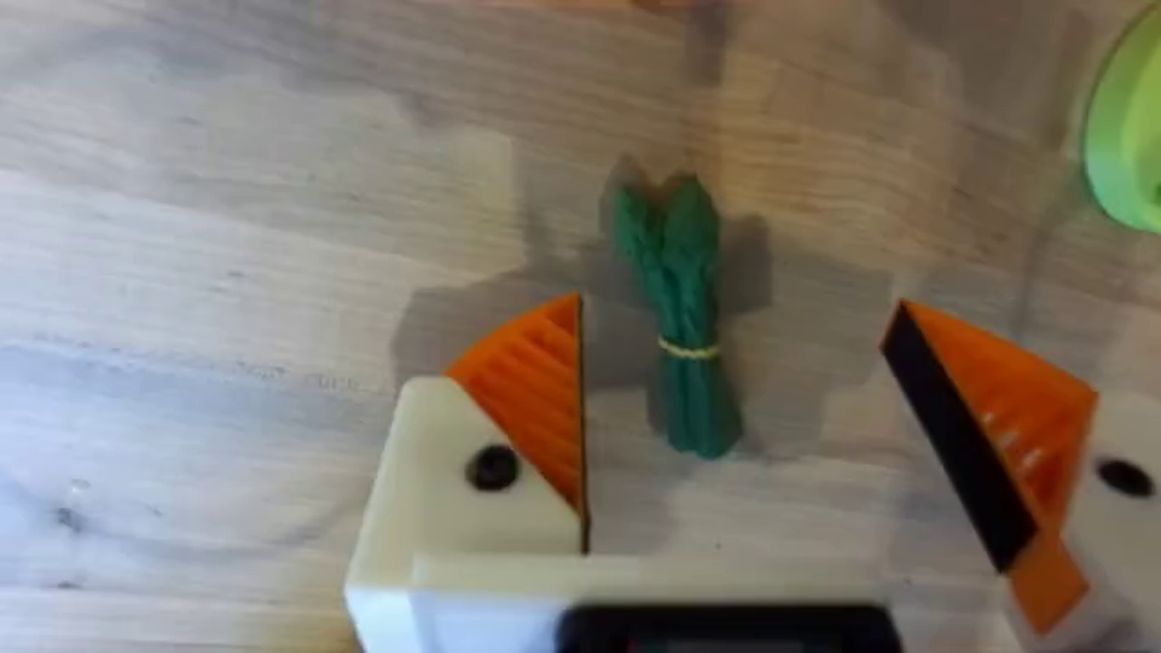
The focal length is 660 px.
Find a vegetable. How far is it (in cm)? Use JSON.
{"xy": [681, 318], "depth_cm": 22.2}
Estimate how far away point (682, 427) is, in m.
0.238
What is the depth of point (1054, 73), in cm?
25.9
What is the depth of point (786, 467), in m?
0.270
